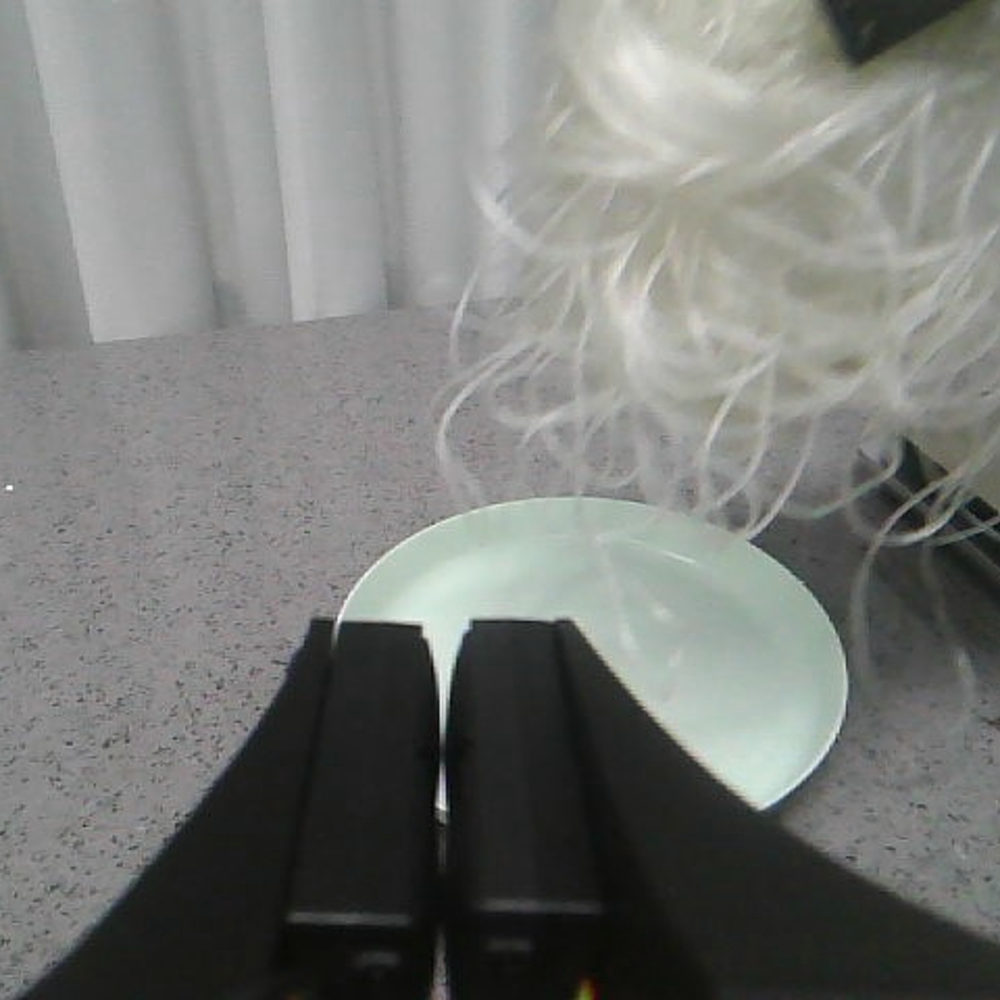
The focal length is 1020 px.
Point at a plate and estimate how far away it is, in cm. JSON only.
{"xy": [711, 634], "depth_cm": 39.5}
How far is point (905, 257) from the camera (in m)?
0.254
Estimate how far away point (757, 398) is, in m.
0.268
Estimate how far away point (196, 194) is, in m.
0.672
